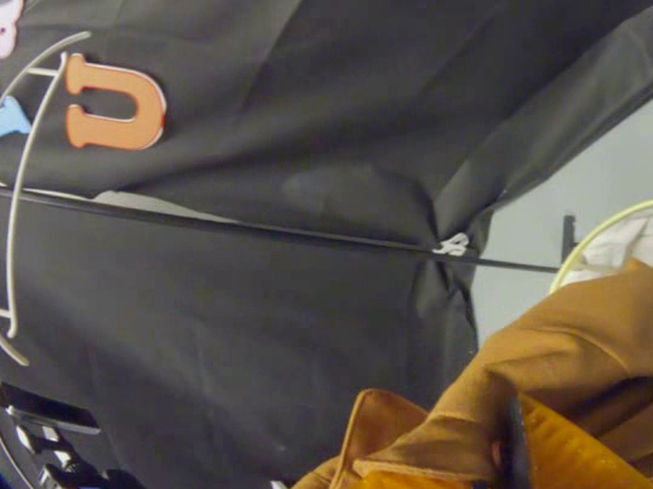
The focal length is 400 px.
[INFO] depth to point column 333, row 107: 90.2 centimetres.
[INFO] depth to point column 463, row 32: 69.5 centimetres.
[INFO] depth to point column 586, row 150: 88.9 centimetres.
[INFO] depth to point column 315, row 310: 111.3 centimetres.
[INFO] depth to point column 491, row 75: 82.2 centimetres.
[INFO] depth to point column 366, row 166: 114.9 centimetres.
